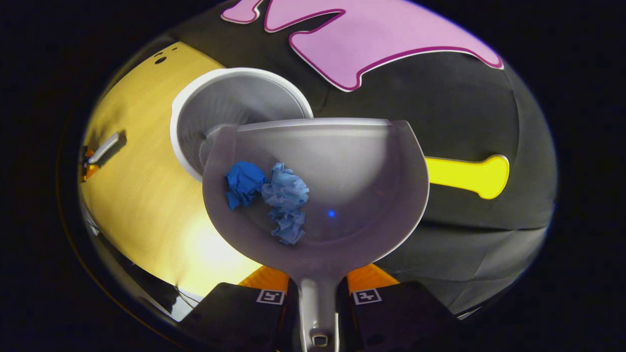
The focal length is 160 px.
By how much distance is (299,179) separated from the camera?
153 millimetres

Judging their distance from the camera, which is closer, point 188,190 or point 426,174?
point 426,174

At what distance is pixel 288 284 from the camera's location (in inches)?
3.14

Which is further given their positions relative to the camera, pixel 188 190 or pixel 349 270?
pixel 188 190

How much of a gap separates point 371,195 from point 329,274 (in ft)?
0.316

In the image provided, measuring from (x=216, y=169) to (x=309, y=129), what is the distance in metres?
0.107

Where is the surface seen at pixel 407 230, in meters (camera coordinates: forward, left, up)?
(0.106, -0.077, -0.049)

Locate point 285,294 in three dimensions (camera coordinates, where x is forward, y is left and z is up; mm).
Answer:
(65, 16, -74)

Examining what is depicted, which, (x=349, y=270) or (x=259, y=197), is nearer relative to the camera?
(x=349, y=270)

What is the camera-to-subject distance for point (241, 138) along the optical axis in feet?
0.540

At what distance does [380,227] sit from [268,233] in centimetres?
10.7

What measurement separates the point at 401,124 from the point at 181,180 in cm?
44.8

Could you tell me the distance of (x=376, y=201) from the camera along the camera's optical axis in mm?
152

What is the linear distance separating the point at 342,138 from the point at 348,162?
29 mm

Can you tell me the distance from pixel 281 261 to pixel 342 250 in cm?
5.3

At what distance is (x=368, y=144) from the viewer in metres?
0.162

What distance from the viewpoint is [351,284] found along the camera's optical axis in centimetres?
7.6

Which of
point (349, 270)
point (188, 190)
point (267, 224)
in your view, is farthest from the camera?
point (188, 190)

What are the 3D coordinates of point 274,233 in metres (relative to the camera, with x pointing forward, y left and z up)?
(0.139, 0.036, -0.062)

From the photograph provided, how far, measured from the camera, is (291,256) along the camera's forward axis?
11.7 cm

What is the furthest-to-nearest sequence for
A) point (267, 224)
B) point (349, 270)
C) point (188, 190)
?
point (188, 190) → point (267, 224) → point (349, 270)

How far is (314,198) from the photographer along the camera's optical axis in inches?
6.25

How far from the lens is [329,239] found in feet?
0.467
